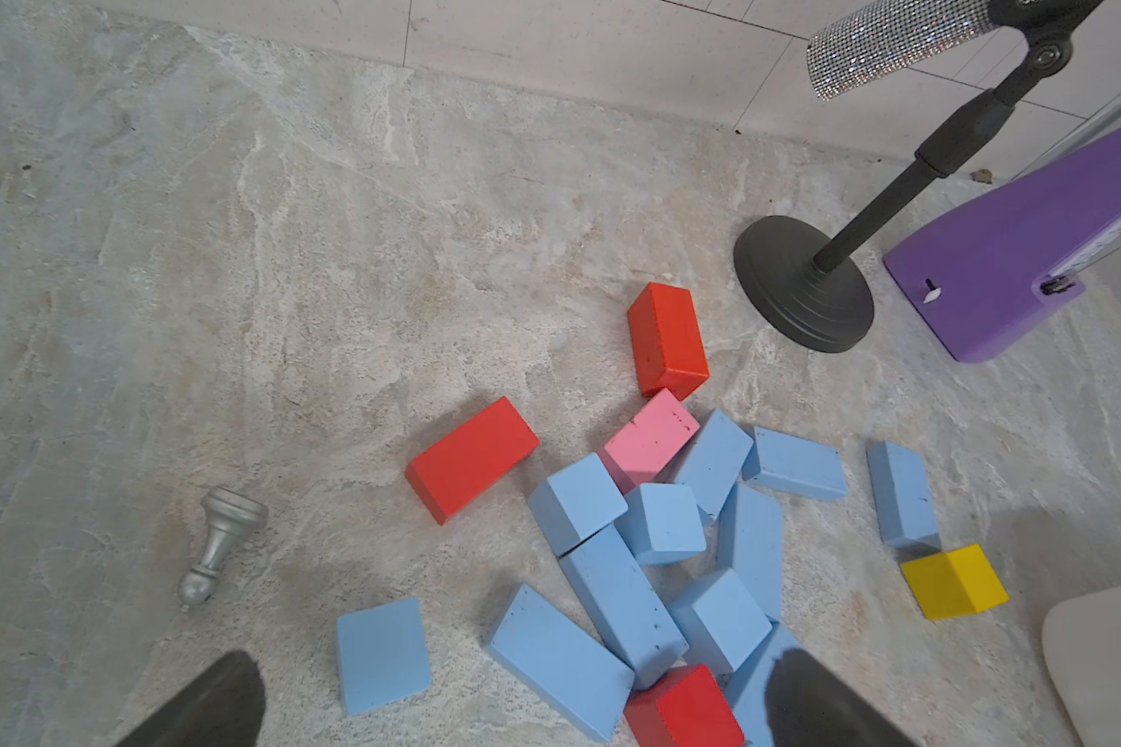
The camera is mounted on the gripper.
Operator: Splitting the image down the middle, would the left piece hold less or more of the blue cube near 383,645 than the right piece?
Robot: more
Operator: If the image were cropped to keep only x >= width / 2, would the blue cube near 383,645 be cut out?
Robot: yes
